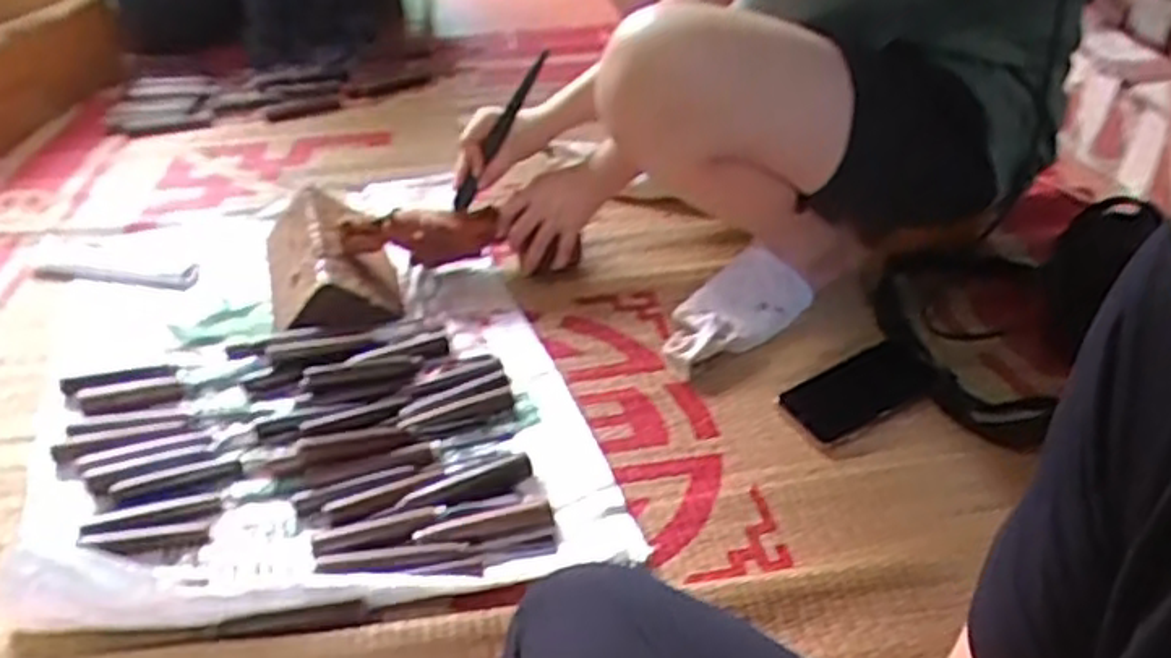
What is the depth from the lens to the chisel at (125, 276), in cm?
104.4
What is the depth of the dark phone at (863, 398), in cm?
88.3
